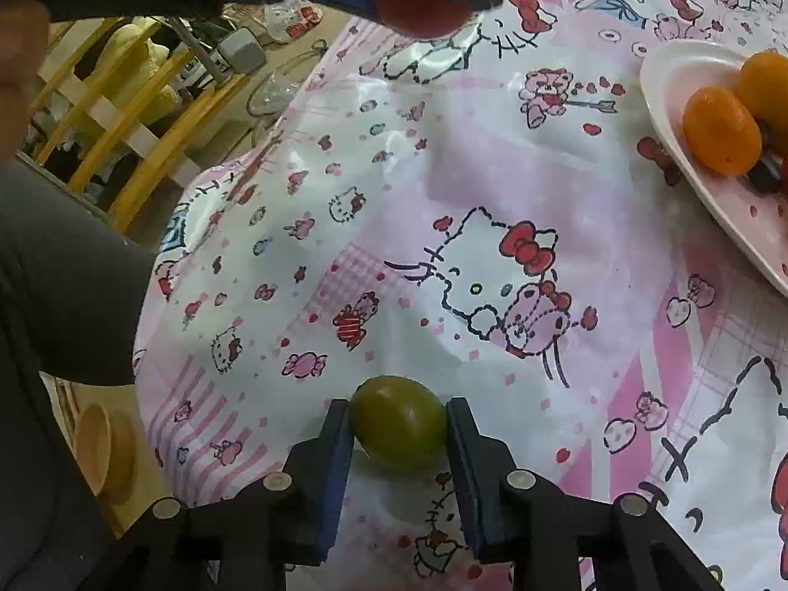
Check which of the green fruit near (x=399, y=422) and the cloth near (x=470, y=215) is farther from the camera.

the cloth

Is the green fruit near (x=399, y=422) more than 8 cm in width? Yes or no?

no

